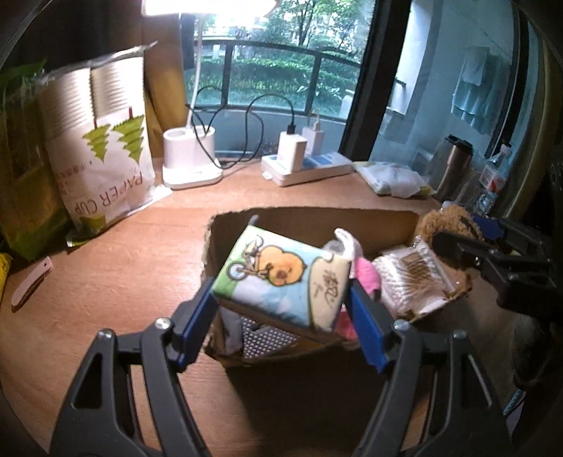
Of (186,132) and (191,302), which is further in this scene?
(186,132)

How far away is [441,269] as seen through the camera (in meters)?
0.20

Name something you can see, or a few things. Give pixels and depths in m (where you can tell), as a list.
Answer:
- open cardboard box (317, 218): 0.219 m
- paper cup bag (101, 147): 0.169 m
- folding knife (31, 281)
- tissue pack (277, 277): 0.105 m
- pink cloth (366, 274): 0.174 m

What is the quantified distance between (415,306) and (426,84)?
243.8 cm

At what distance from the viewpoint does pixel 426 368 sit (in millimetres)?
155

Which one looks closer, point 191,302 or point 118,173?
point 191,302

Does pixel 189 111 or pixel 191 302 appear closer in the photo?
pixel 191 302

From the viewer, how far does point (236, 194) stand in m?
0.33

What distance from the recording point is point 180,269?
214mm

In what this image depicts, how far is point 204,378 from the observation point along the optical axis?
0.14 m

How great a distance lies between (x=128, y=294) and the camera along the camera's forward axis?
0.17m

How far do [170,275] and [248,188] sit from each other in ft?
0.64

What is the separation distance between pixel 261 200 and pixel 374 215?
0.17 m

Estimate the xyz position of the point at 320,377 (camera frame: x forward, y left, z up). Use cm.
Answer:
(15.3, -3.6, -13.2)

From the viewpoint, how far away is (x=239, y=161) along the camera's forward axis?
400mm

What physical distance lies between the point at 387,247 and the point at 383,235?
0.091 ft

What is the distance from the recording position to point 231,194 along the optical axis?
32.8 centimetres

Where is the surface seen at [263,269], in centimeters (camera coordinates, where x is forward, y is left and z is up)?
(10.7, 0.8, -2.1)
